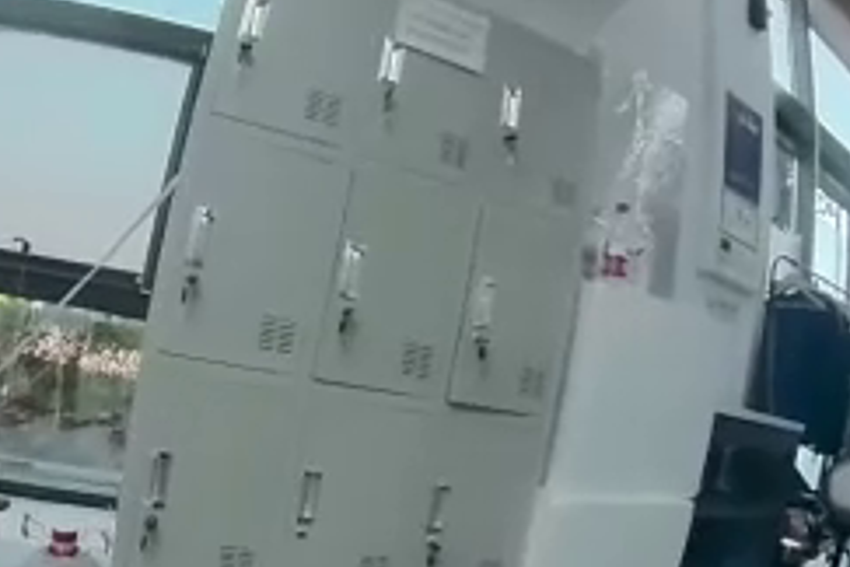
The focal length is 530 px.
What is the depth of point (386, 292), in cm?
103.9
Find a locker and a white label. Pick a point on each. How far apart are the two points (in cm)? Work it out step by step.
Locker: pixel (404, 250), depth: about 104.5 cm
White label: pixel (435, 26), depth: about 103.7 cm
Difference in the image plane: about 51.0 cm
Depth difference = 104.5 - 103.7 = 0.8 cm
Straight-line distance = sqrt(difference in the image plane^2 + depth difference^2) = sqrt(51.0^2 + 0.8^2) = 51.0 cm
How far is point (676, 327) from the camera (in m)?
1.233
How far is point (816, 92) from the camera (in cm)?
265.0
